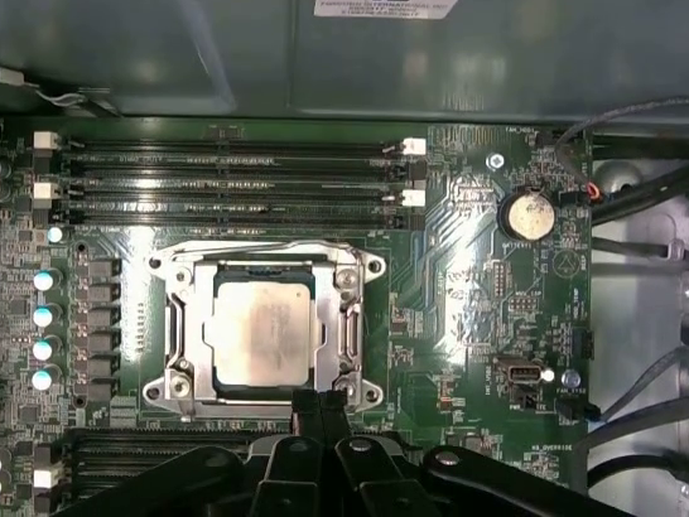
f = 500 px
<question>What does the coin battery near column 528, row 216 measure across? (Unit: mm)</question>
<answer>24 mm.</answer>
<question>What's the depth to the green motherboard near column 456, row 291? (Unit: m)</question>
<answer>0.217 m.</answer>
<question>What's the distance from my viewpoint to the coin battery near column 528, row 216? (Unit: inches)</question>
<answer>8.3 in.</answer>
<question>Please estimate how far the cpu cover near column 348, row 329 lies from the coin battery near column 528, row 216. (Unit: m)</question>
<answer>0.090 m.</answer>
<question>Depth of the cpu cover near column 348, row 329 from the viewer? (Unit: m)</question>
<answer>0.209 m.</answer>
